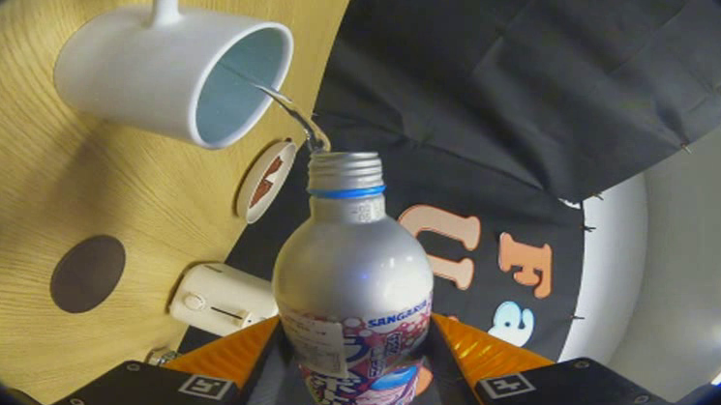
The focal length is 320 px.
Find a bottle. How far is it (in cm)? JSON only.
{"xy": [351, 274], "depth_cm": 10.3}
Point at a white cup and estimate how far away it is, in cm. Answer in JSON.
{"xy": [158, 61], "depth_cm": 9.0}
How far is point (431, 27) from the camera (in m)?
0.631
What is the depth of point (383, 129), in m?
0.980
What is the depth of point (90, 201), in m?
0.173
